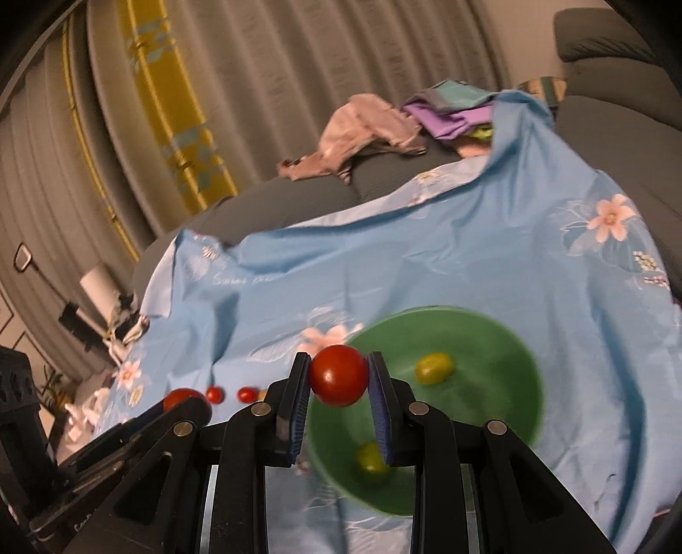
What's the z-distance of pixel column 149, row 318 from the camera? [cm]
about 70.0 centimeters
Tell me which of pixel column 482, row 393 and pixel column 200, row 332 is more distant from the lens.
pixel column 200, row 332
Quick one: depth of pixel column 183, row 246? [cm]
about 61.2 centimeters
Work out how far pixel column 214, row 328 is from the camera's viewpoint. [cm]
about 45.0 centimeters
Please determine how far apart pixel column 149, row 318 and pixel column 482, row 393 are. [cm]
about 90.6 centimeters
